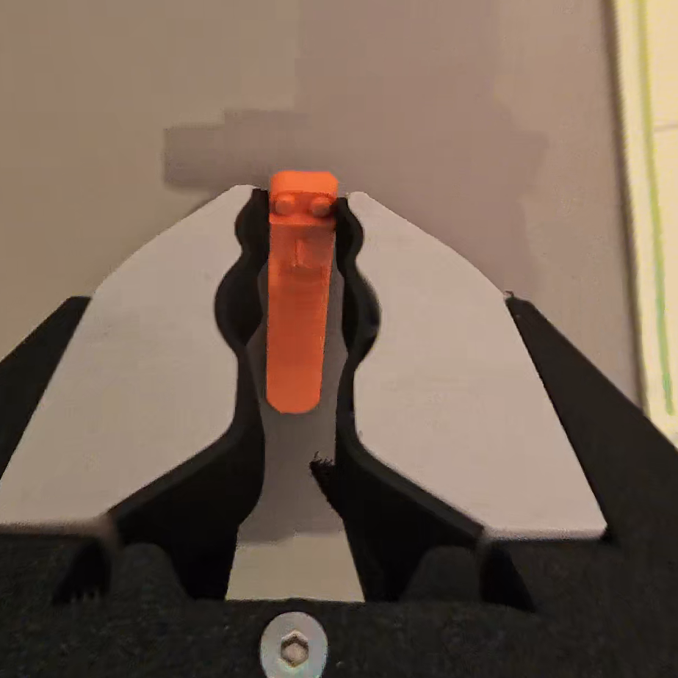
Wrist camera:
1. Could you estimate how far the surface at (473, 128) is from the camera? [inches]
5.9
2. Could you estimate how far the surface at (507, 37) is from the camera? [inches]
5.6
3. Could you estimate how far the surface at (170, 348) is from the camera? [inches]
3.3
4. Could you estimate how far the surface at (225, 167) is from the camera? [inches]
5.9
